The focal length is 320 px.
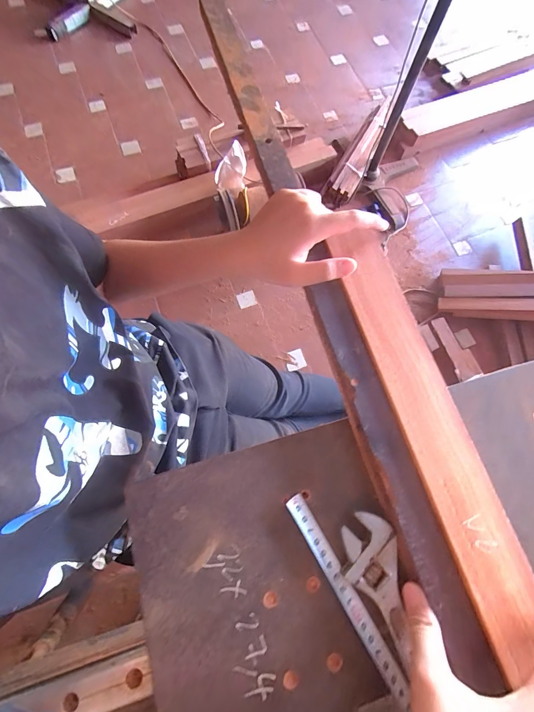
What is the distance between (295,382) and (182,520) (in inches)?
21.35

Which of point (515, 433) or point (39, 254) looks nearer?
point (39, 254)

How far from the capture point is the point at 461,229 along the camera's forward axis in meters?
1.471

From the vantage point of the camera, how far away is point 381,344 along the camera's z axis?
0.981 ft

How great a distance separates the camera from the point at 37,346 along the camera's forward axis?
0.804 ft

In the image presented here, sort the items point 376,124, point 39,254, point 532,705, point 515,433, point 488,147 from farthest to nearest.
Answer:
point 488,147 > point 376,124 > point 515,433 > point 39,254 > point 532,705

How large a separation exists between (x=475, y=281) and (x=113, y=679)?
1.515 meters

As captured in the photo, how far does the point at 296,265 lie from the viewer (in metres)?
0.309

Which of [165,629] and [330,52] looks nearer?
[165,629]

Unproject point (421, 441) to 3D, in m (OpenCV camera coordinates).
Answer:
(0.132, 0.073, 0.273)

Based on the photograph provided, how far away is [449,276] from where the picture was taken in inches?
52.25

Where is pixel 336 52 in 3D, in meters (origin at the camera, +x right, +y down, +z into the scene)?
(0.387, -1.698, 1.789)

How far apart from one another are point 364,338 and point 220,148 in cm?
130.9

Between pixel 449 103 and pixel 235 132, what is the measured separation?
1160 mm

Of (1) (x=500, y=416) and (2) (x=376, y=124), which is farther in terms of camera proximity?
(2) (x=376, y=124)

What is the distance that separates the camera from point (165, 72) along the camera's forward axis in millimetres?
1676

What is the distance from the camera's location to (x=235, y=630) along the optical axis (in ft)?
0.830

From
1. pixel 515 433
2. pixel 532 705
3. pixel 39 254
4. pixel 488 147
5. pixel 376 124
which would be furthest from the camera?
pixel 488 147

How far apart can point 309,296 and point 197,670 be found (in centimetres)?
32.3

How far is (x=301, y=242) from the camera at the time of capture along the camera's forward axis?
0.302m

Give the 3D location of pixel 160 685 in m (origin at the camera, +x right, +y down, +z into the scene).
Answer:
(-0.080, 0.249, 0.241)

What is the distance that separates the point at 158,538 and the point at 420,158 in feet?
6.326

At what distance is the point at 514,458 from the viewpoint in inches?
12.22
